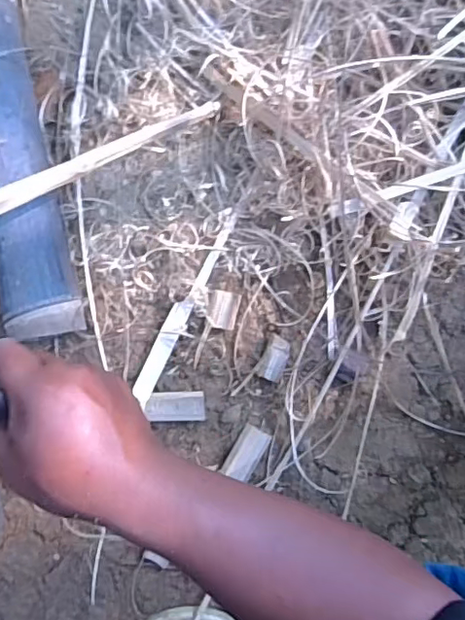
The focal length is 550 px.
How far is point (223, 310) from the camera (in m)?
0.708
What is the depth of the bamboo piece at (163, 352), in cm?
70.9
